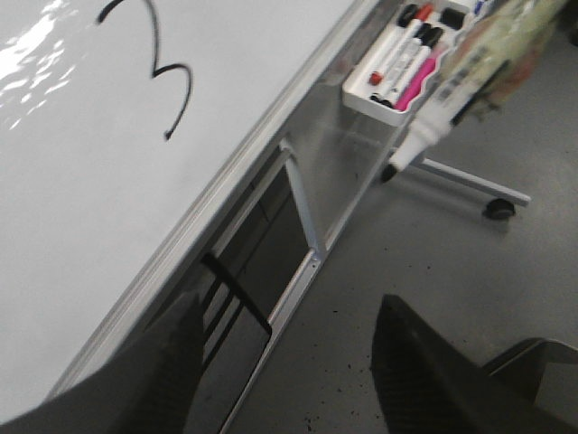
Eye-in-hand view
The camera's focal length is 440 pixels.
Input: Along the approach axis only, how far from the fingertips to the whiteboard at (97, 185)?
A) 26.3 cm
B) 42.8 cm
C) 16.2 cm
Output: C
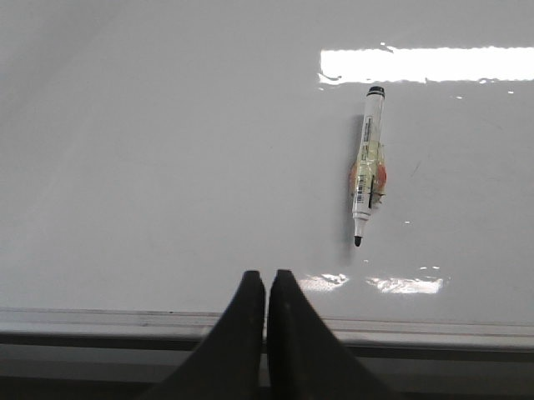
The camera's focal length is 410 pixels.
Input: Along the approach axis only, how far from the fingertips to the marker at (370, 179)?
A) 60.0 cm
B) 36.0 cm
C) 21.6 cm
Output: C
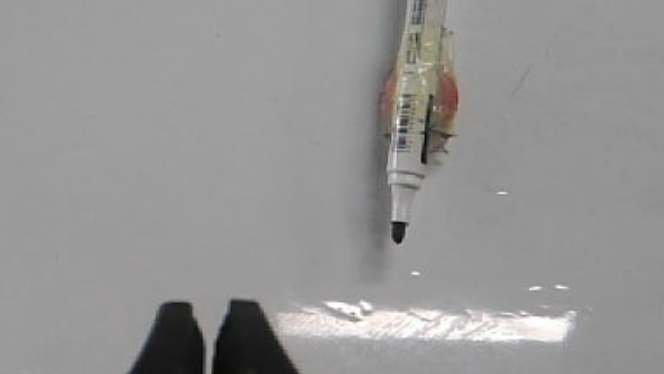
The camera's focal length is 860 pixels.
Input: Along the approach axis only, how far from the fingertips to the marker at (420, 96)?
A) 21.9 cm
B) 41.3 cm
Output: A
